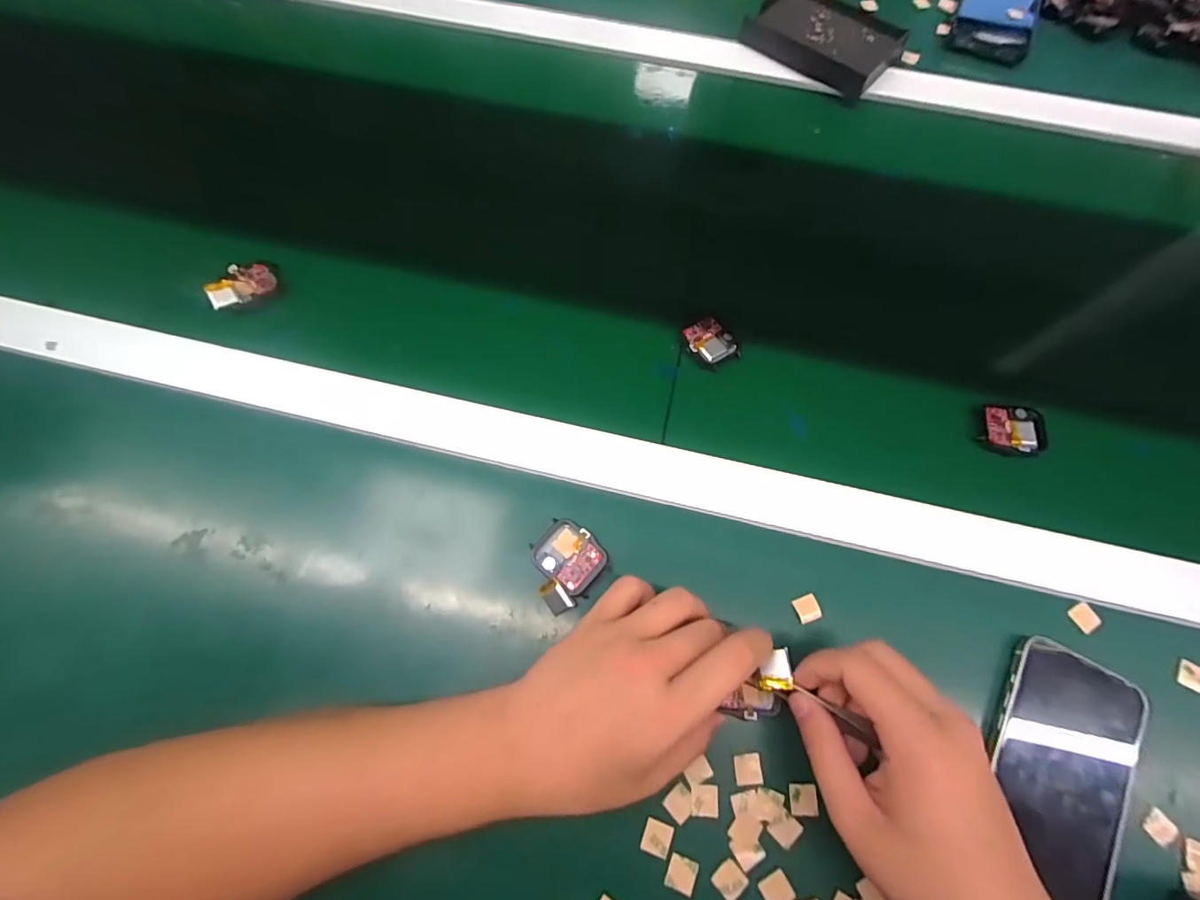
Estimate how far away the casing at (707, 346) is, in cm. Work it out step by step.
Edge pixels: (691, 323), (731, 360)
True size ≈ 4.1 cm
Apparent size = √((731 − 691)² + (360 − 323)²) = 54 px
Focal length ≈ 510 px
Depth = focal length × true size / apparent size = 510 × 4.1 / 54 = 38.7 cm
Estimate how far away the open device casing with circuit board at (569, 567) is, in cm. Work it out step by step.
Edge pixels: (593, 534), (540, 595)
True size ≈ 5.1 cm
Apparent size = √((593 − 540)² + (595 − 534)²) = 81 px
Depth = focal length × true size / apparent size = 510 × 5.1 / 81 = 32.1 cm
